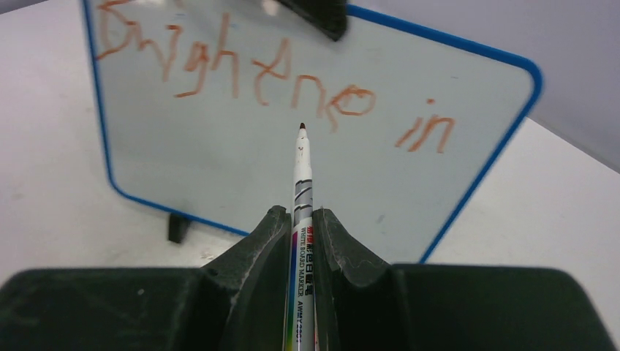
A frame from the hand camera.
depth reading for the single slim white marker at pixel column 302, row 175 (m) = 0.151
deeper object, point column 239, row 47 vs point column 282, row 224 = point column 239, row 47
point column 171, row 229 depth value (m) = 0.295
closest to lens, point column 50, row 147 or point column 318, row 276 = point column 318, row 276
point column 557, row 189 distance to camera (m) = 0.419
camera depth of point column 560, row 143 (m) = 0.472
